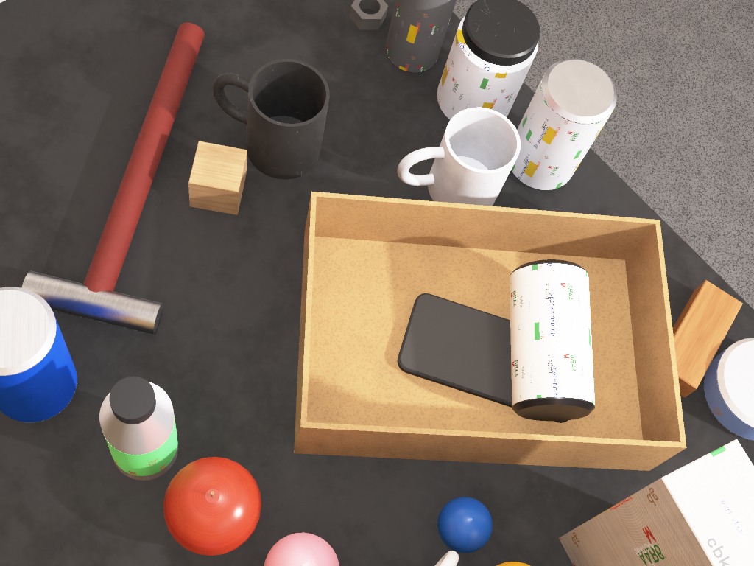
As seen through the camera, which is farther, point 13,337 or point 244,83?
point 244,83

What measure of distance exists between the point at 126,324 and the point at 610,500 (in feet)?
1.39

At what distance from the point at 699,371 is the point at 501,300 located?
0.588ft

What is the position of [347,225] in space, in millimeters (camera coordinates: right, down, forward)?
(-26, -50, 870)

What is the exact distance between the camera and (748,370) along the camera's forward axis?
85.9 cm

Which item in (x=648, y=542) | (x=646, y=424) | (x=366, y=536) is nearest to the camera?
(x=648, y=542)

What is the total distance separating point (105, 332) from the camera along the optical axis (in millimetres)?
829

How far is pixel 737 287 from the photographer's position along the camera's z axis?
67.90 inches

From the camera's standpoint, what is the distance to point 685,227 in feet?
5.77

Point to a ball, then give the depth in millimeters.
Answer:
[464,525], 763 millimeters

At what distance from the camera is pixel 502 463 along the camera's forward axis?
0.83m

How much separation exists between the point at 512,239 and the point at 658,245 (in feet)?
0.41

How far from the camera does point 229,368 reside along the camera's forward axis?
831 millimetres

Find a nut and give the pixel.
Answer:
(366,18)

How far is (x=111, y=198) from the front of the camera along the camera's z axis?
879 mm

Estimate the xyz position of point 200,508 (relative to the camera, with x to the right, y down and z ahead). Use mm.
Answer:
(-126, 161, 717)

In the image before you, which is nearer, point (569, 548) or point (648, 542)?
point (648, 542)

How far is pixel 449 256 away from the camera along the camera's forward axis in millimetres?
900

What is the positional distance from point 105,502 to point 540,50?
4.456 feet
